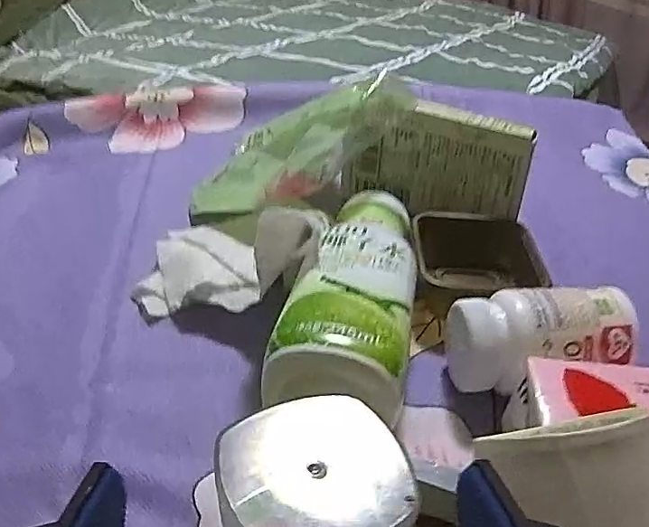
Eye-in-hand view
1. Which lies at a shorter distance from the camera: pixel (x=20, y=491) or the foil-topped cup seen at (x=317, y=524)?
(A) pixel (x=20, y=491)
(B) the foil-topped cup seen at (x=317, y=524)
(B) the foil-topped cup seen at (x=317, y=524)
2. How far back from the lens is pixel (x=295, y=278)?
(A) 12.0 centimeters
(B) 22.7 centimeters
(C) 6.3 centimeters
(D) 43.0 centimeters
(B) 22.7 centimeters
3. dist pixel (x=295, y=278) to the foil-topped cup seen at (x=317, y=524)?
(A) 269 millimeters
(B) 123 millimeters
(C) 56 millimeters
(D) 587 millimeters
(B) 123 millimeters
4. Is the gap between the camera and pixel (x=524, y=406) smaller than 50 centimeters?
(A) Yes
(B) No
(A) Yes
